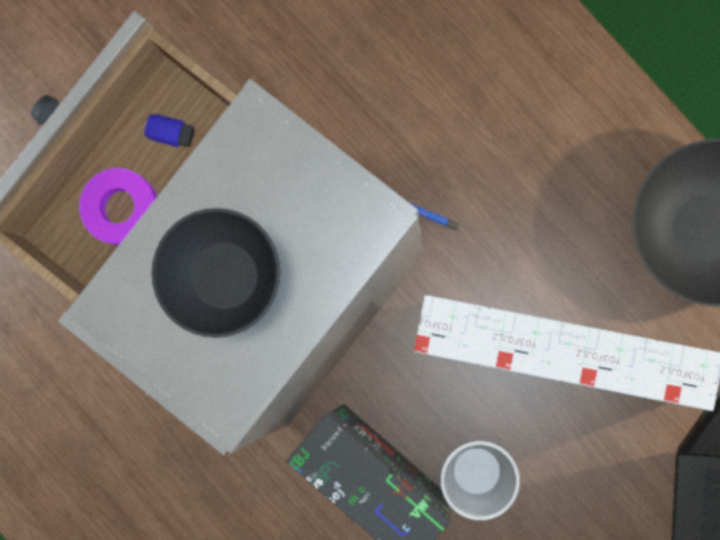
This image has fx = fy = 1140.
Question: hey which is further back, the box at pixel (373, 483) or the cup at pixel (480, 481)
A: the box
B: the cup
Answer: B: the cup

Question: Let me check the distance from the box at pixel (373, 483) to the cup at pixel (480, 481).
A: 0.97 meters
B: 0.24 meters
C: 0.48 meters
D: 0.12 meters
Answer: B: 0.24 meters

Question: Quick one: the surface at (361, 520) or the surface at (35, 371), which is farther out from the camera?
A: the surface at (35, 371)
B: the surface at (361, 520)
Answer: A: the surface at (35, 371)

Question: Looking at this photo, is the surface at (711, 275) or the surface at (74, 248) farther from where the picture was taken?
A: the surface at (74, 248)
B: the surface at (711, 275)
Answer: B: the surface at (711, 275)

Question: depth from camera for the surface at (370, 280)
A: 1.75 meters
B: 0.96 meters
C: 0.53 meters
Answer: B: 0.96 meters

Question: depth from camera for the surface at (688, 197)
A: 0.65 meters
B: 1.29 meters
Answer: B: 1.29 meters

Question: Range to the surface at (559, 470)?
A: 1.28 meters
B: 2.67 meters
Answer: A: 1.28 meters

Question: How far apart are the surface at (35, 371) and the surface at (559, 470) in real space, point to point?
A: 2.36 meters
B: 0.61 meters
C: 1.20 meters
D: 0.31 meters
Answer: B: 0.61 meters

